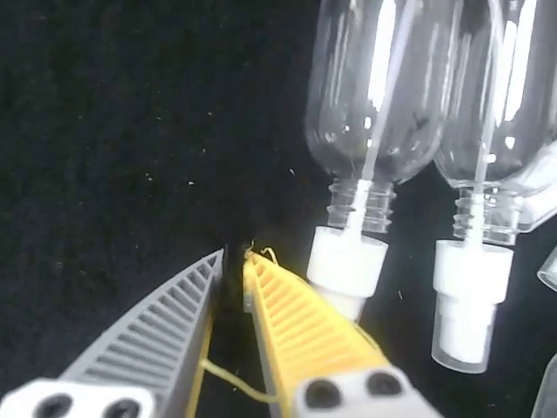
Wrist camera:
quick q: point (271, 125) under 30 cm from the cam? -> Yes
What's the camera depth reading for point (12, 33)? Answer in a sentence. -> It's 13.2 cm away.
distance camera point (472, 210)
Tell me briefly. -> Roughly 12.8 cm from the viewpoint.
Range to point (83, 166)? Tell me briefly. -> Approximately 13.4 cm.
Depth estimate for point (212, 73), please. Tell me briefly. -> Estimated at 14.1 cm.
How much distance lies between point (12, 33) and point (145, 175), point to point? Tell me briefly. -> Looks like 6.4 cm.
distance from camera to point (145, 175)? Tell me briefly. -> Roughly 13.7 cm from the viewpoint.
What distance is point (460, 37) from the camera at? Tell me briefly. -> Roughly 12.7 cm from the viewpoint.
